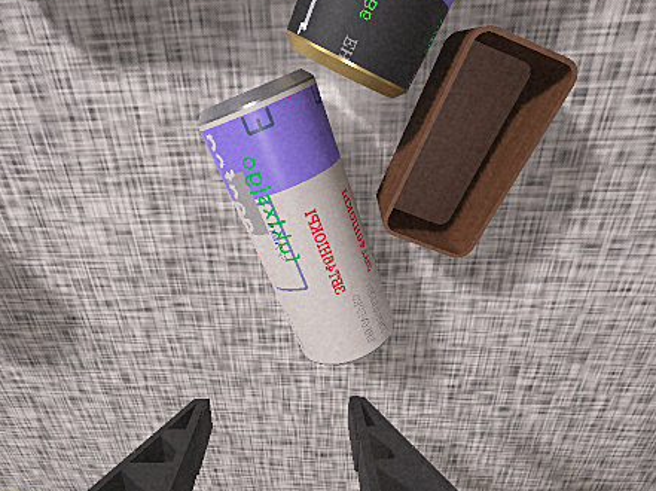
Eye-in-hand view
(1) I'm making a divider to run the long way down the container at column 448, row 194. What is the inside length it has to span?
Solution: Roughly 0.081m.
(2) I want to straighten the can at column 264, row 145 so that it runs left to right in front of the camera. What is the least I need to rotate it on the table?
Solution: Roughly 71 deg.
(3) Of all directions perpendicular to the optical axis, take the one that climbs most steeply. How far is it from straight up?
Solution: Roughly 66 deg.
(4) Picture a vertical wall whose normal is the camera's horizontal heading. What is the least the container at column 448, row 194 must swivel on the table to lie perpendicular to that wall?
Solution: Roughly 17 deg.
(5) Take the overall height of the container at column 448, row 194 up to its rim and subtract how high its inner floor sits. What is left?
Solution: Roughly 0.038m.
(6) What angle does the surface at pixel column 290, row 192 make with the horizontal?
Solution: Roughly 11 deg.
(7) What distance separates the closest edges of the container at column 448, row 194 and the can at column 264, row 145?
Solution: Roughly 0.009m.
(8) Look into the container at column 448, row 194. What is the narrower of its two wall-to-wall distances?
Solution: Roughly 0.040m.
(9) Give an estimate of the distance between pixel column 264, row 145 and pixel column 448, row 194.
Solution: Roughly 0.105m.
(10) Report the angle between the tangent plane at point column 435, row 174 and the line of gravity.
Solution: Roughly 90 deg.
